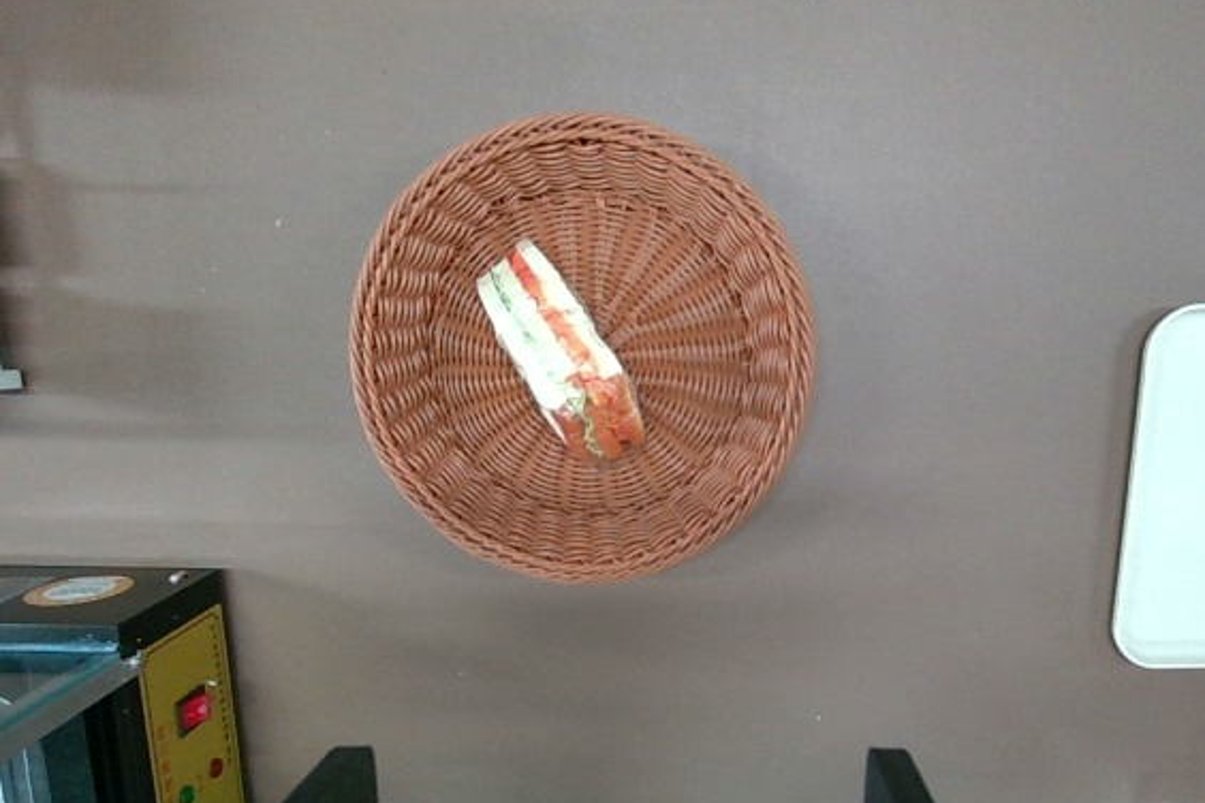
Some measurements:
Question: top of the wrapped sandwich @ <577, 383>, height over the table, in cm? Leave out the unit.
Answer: 13.0

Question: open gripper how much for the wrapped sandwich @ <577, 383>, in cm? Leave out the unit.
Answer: 5.0

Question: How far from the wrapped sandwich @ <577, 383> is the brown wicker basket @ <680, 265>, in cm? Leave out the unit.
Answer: 14.7

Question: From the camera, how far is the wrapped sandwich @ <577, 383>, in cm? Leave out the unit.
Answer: 45.4

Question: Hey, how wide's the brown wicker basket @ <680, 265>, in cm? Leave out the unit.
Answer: 29.2

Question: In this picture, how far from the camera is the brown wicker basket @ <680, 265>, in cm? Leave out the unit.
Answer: 55.4

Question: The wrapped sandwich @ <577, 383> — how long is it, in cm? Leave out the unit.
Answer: 15.1

